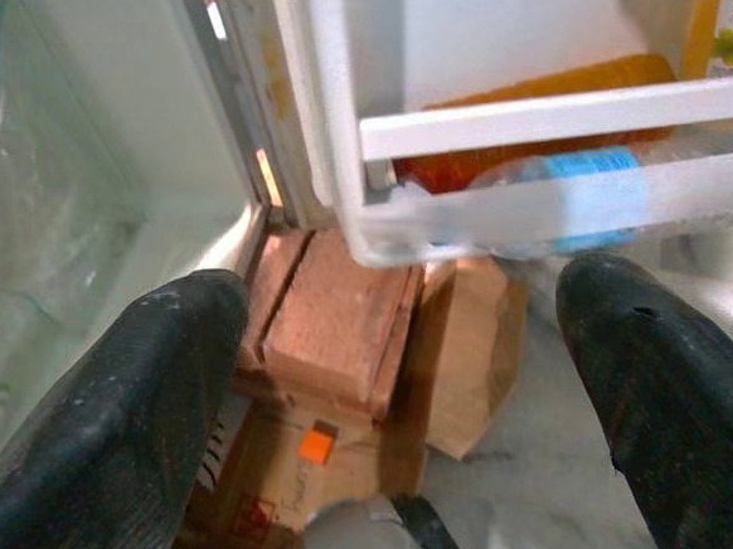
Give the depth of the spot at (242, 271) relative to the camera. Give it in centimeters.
43 cm
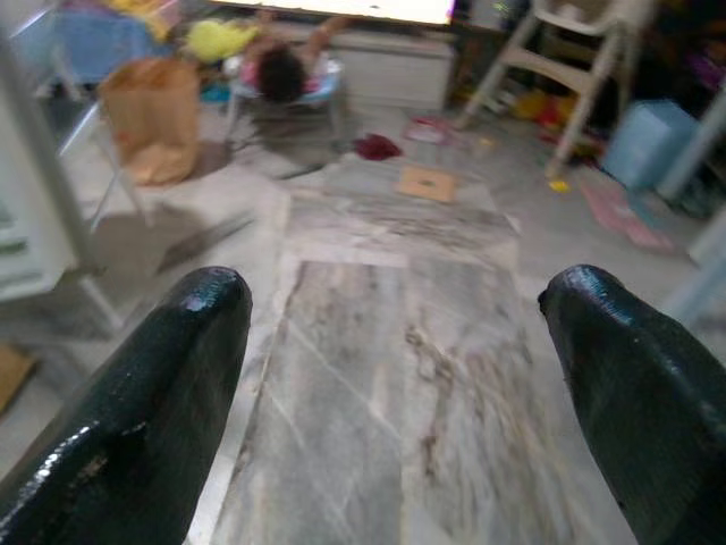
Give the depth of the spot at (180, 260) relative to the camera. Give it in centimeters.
128 cm
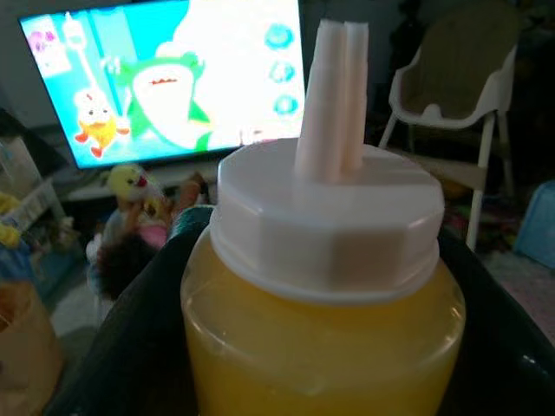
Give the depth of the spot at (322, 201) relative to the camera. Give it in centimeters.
6 cm
